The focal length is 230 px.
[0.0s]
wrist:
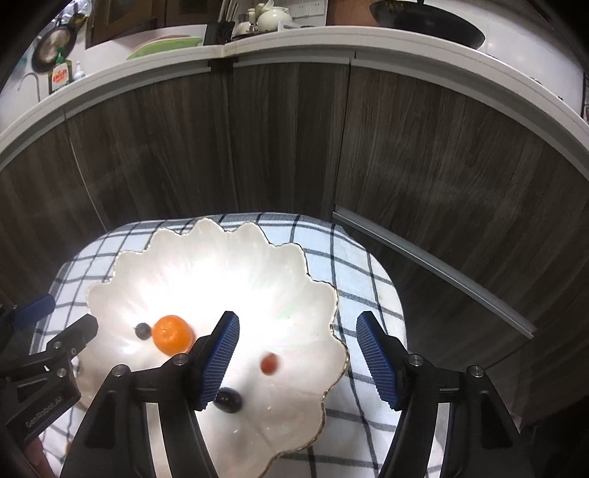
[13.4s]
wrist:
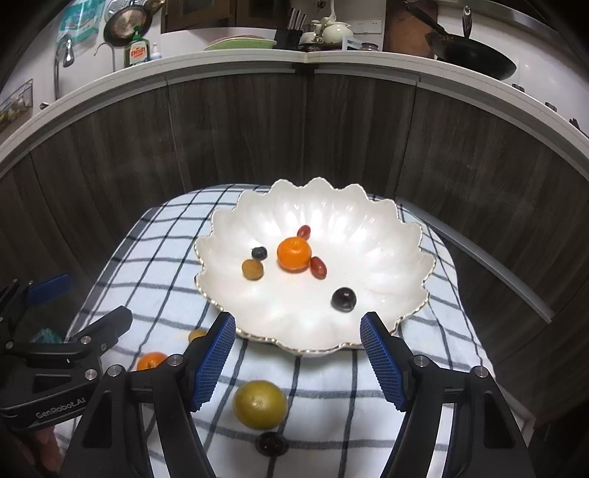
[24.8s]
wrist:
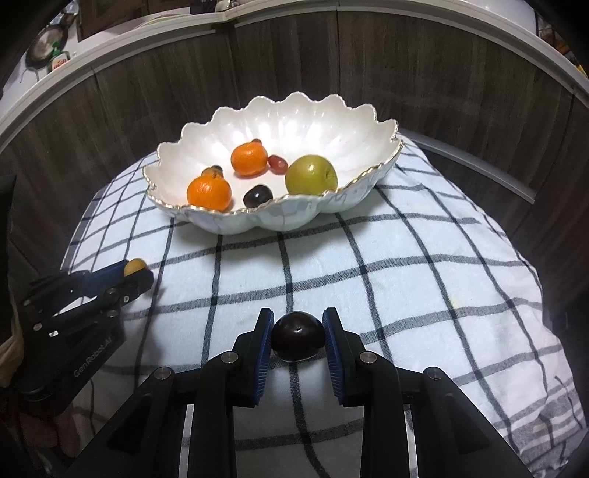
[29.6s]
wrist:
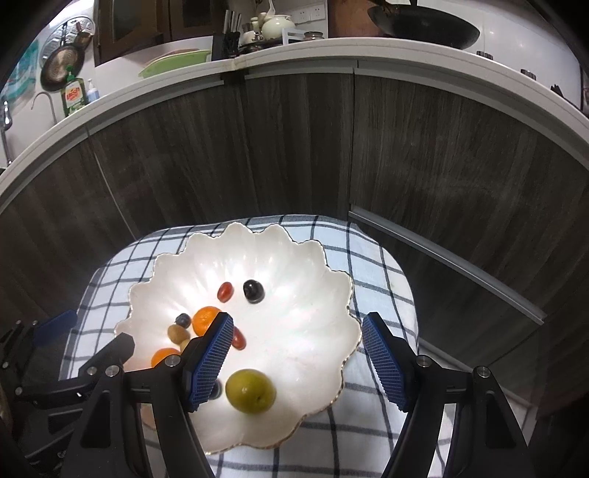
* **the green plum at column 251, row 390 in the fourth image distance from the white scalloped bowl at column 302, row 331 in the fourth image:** 0.105 m
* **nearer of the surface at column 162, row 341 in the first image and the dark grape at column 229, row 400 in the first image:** the dark grape at column 229, row 400 in the first image
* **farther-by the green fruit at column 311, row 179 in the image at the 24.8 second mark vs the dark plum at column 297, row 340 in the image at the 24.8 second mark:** 0.081 m
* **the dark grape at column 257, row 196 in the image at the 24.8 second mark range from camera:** 0.204 m
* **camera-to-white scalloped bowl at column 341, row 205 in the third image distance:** 0.175 m
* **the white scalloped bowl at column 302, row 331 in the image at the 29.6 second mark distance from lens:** 0.264 m
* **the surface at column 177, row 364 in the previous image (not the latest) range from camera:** 0.135 m
